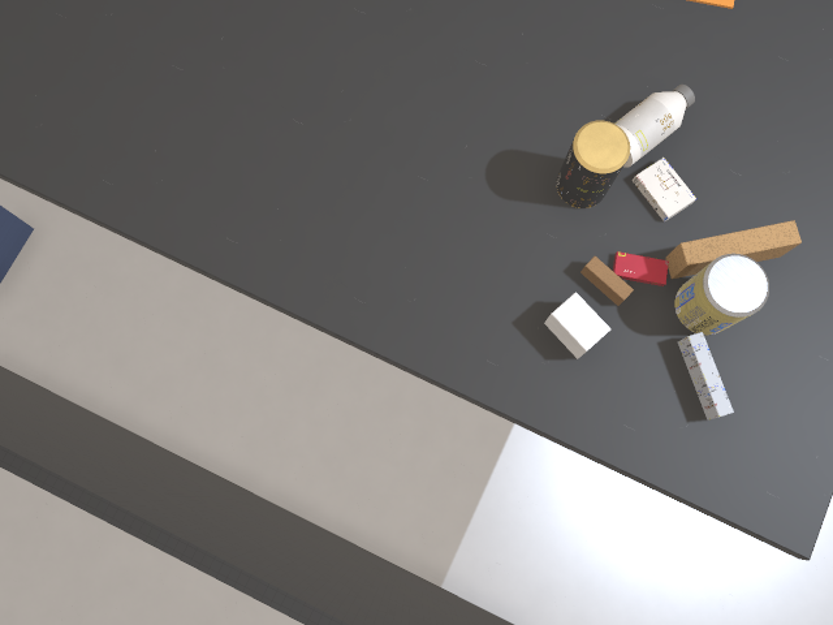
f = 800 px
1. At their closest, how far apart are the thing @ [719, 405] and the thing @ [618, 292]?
8 centimetres
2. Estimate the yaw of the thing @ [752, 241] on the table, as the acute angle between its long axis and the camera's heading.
78°
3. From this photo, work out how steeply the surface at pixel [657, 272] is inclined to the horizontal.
0°
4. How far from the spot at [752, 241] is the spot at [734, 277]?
9 centimetres
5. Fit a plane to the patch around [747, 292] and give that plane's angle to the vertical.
90°
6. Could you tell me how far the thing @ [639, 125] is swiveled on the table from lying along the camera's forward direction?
51°
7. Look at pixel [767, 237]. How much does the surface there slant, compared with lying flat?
0°
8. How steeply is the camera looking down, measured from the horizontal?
77°
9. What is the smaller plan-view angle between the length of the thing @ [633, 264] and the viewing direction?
79°
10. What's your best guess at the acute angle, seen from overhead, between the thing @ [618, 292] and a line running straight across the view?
44°
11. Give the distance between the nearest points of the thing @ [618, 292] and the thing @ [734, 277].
6 centimetres
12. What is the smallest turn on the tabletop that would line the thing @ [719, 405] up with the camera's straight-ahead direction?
17°
